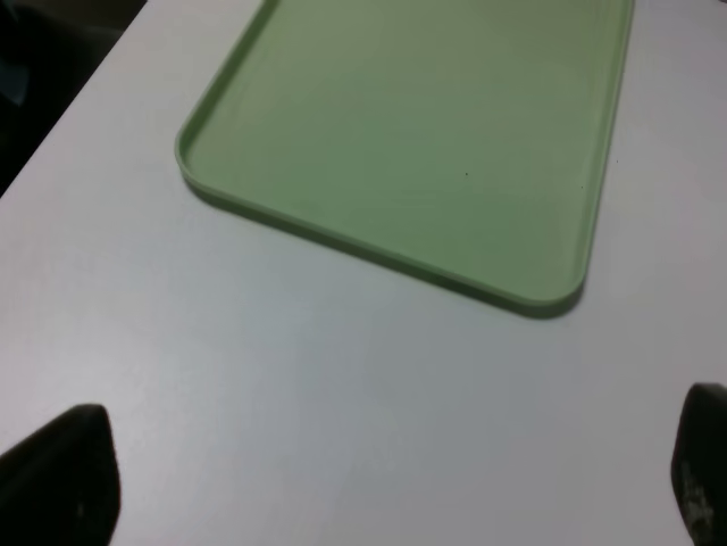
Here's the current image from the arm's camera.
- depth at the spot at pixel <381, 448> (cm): 35.2
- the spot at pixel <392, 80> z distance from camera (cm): 48.1
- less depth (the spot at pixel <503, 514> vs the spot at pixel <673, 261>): spot at pixel <503, 514>
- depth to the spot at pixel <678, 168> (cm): 47.3
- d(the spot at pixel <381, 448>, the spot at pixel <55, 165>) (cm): 25.4
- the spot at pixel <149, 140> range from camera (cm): 43.4
